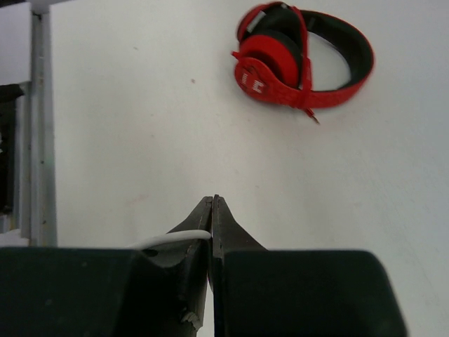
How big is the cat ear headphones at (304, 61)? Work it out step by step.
Actual size: about 16.8 cm
Edge pixels: (237, 36), (363, 83)
Apparent size = sqrt((363 - 237)^2 + (83 - 36)^2) = 134 px
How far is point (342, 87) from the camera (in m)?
0.333
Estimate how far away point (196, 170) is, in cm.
34.7
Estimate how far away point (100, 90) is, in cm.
40.6
